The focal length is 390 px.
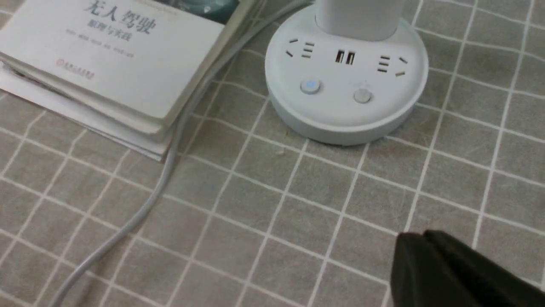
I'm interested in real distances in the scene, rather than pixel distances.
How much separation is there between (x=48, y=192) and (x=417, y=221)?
11.85 inches

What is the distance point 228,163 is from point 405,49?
0.570 feet

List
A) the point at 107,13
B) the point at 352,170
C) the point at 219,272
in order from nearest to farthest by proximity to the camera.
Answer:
the point at 219,272
the point at 352,170
the point at 107,13

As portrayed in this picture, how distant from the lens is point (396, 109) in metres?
0.30

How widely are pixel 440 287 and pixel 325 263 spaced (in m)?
0.22

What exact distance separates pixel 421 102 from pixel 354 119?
7.6 centimetres

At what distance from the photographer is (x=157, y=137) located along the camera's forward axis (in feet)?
1.04

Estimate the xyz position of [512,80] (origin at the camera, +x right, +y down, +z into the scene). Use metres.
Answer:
(0.202, -0.069, 0.338)

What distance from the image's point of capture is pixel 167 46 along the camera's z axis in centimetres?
32.7

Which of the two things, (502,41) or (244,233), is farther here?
(502,41)

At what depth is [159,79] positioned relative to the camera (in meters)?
0.31

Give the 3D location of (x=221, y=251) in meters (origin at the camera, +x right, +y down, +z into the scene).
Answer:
(-0.046, 0.070, 0.297)

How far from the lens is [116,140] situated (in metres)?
0.34

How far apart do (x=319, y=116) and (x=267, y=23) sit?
123 mm

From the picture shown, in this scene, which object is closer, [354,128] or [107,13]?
[354,128]

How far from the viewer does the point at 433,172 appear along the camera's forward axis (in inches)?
12.27

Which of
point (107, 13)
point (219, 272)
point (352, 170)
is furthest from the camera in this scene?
point (107, 13)

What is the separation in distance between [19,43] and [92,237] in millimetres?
186

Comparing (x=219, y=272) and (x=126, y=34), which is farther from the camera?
(x=126, y=34)

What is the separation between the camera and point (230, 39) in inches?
13.54

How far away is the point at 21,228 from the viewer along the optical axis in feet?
1.03

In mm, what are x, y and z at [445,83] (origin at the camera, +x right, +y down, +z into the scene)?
(145, -68, 341)

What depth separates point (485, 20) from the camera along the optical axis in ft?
1.19
